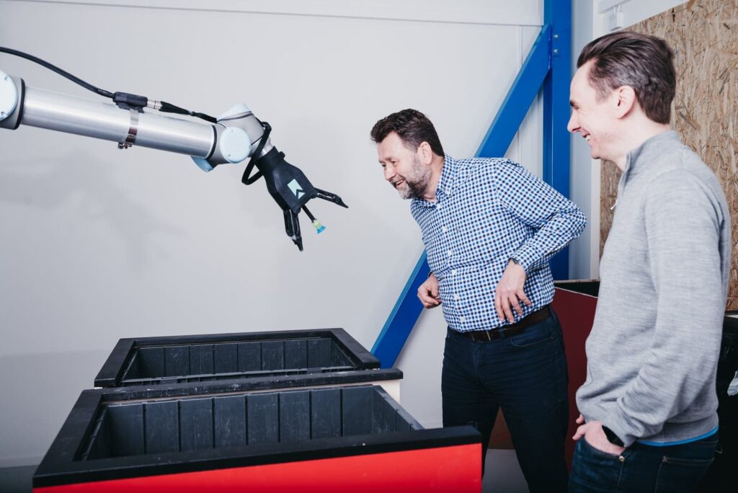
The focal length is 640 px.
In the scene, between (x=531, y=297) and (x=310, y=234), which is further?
(x=310, y=234)

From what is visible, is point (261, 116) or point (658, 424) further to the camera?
point (261, 116)

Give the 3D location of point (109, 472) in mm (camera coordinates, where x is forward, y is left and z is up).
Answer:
(1024, 417, -363)

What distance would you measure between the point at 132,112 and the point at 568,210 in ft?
4.12

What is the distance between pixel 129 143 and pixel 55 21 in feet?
7.20

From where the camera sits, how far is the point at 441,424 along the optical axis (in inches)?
139

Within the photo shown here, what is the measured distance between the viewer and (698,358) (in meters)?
0.98

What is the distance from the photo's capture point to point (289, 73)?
3248 millimetres

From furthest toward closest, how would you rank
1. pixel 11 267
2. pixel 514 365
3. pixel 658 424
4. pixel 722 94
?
pixel 11 267, pixel 722 94, pixel 514 365, pixel 658 424

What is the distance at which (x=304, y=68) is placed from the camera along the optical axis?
10.7 ft

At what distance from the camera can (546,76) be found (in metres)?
3.44

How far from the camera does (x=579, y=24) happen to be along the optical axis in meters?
3.40

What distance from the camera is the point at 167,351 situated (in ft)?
6.68

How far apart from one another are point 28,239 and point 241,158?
86.9 inches

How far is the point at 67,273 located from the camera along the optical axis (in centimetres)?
308

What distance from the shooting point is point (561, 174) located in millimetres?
3439

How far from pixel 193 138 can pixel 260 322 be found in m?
2.17

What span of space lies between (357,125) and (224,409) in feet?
7.04

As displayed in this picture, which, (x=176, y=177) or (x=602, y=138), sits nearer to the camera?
(x=602, y=138)

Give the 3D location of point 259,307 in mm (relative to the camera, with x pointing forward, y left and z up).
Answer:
(3307, 566, -316)

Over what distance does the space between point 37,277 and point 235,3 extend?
1.64 meters

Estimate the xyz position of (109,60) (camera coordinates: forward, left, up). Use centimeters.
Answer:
(304, 124, 89)

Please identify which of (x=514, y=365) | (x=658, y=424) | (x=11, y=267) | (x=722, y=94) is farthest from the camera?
(x=11, y=267)
